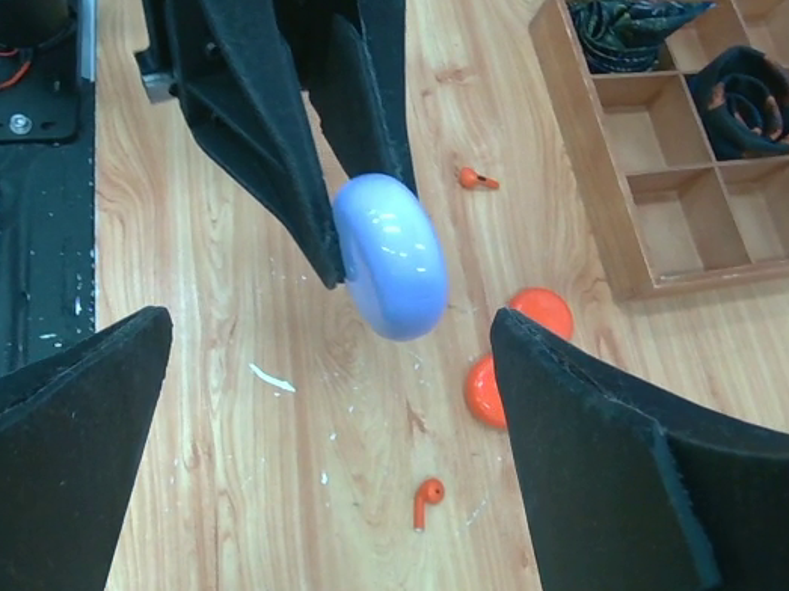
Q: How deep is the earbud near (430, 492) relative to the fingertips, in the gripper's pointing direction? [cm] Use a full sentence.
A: The forward distance from the fingertips along the gripper's axis to the earbud near (430, 492) is 4.1 centimetres.
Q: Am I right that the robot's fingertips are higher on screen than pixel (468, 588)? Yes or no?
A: Yes.
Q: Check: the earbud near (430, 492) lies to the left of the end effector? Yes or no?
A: no
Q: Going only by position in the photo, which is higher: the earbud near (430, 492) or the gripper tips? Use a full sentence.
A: In the photo, the gripper tips appear higher than the earbud near (430, 492).
